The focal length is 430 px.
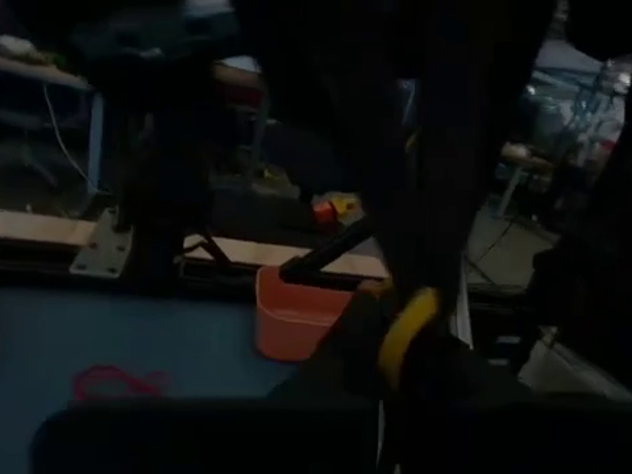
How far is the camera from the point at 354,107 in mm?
89

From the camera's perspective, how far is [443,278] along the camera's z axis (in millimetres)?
87

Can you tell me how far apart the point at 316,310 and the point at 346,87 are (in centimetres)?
44.6

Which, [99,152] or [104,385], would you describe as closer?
[104,385]

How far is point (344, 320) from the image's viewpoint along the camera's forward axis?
0.291 feet

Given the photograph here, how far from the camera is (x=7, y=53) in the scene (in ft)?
7.279

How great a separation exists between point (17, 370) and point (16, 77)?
2.763m

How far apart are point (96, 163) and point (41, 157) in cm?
37.6

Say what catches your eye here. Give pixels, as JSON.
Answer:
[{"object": "yellow band", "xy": [408, 335]}]

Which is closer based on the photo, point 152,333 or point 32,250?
point 152,333

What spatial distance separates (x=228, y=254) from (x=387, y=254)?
566 mm

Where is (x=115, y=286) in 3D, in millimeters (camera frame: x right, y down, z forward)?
(-221, 55, 486)

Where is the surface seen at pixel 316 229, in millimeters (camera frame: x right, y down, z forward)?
(5, -25, 1465)

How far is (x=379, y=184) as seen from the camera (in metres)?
0.088

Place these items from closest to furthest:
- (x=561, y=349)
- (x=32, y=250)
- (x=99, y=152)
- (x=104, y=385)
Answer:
1. (x=104, y=385)
2. (x=32, y=250)
3. (x=561, y=349)
4. (x=99, y=152)

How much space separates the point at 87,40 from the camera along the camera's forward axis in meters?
0.126

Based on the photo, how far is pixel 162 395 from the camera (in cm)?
37.0

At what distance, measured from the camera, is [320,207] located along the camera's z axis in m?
1.502
